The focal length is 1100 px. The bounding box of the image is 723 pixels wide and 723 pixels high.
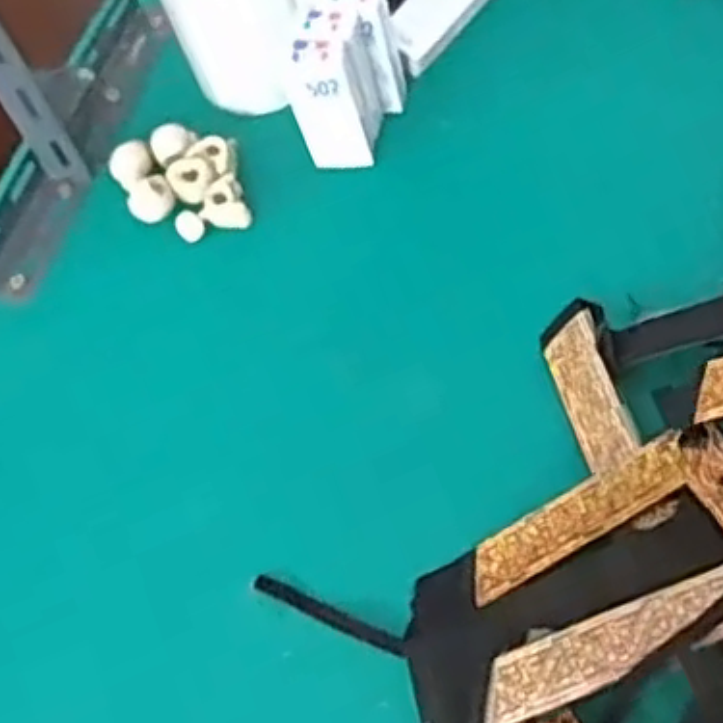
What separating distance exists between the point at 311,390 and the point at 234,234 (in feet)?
0.38

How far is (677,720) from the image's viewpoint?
0.51 metres

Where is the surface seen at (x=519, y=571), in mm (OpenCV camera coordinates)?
(81, 105, 567)

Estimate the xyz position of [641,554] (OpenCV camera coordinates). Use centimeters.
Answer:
(14.1, 9.6, 55.5)

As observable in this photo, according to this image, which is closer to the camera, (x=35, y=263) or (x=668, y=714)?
(x=668, y=714)

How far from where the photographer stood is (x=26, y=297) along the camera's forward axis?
0.70 metres

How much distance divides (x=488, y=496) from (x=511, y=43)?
0.31m

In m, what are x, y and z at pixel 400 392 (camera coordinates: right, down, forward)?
(0.024, 0.017, 0.656)

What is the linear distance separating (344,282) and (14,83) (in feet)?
0.73

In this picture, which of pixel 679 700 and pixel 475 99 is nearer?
pixel 679 700

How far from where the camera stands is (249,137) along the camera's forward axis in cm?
71.3

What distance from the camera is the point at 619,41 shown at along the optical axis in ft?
2.39

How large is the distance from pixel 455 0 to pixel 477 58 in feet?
0.14

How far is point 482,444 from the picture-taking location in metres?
0.64

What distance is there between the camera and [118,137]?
0.74 m

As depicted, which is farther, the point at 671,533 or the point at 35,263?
the point at 35,263

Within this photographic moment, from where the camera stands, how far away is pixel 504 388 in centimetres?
65.0

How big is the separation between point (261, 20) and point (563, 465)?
327 mm

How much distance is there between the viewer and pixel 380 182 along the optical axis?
70.1 cm

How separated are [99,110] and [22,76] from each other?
0.10 metres

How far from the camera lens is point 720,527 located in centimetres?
53.2
